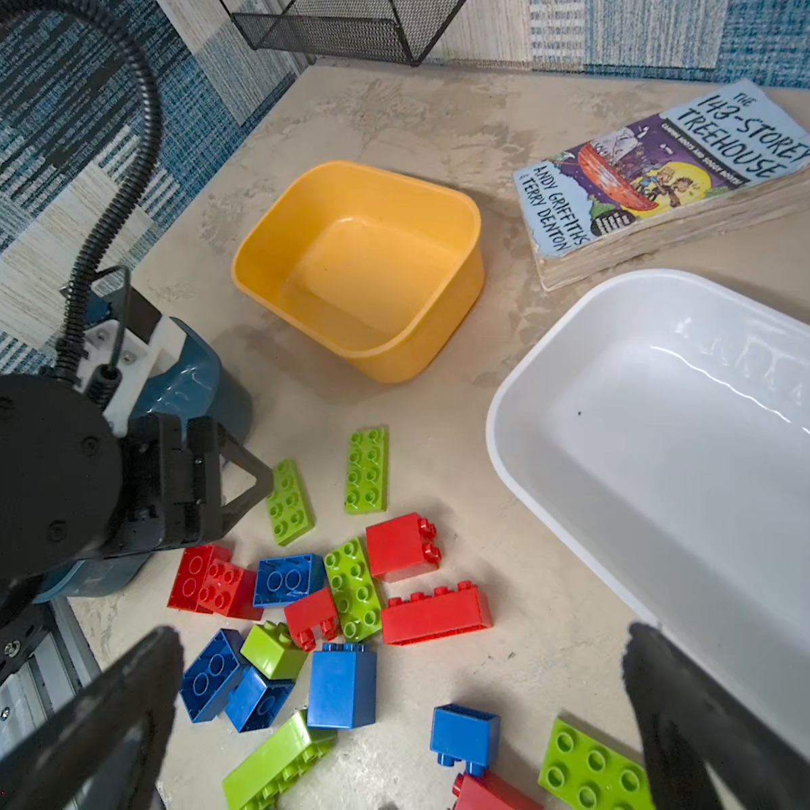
> Rotate the picture 270 degrees clockwise. Does the red lego near (418, 619) end up above or below the small lime-green lego near (296, 746)?
above
> If this photo were rotated 90 degrees clockwise, would the red lego near (418, 619) be above or below the small lime-green lego near (296, 746)?
below
> Moving your eyes upward from the bottom of the picture, which do you hit first: the small lime-green lego near (296, 746) or the lime green brick near (354, 595)?
the small lime-green lego
